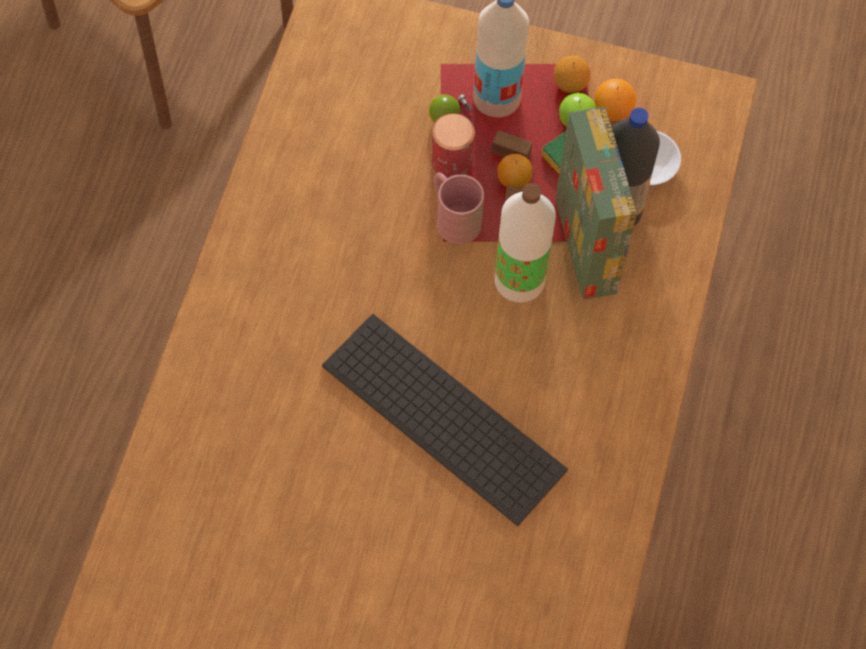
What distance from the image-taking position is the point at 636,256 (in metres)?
3.116

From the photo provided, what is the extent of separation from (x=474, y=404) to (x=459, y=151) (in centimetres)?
45.2

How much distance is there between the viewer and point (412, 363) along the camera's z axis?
3.001 meters

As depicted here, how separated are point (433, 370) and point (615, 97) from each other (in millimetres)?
613

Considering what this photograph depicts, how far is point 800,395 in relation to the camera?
12.119 feet

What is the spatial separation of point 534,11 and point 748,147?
59.2cm

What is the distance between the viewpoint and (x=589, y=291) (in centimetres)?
305.0

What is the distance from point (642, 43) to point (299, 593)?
1.776 meters

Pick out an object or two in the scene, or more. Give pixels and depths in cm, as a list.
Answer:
- keyboard (445, 419): 295.8 cm
- can (452, 145): 307.7 cm

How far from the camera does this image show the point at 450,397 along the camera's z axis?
2975 millimetres

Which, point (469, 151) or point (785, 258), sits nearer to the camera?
point (469, 151)

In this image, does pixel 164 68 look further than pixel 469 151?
Yes

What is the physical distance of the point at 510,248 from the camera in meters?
2.913

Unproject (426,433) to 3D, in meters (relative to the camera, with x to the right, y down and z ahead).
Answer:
(-0.011, 0.181, 2.950)

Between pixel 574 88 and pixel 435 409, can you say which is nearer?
pixel 435 409

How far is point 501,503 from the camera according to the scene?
9.500 ft

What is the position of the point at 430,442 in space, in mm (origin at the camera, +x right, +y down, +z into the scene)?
(-4, 196, 2940)

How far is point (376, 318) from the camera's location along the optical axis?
9.975ft
